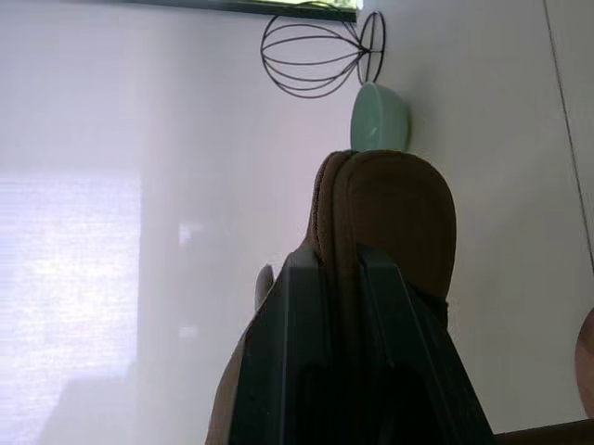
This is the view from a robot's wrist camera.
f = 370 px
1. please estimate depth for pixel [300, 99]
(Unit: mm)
791
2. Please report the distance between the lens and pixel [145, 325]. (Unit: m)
0.681
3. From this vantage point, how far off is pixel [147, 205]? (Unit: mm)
709
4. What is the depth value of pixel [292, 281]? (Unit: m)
0.071
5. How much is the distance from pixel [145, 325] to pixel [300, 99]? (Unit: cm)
55.6
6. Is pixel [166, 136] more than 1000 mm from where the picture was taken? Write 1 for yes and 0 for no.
0
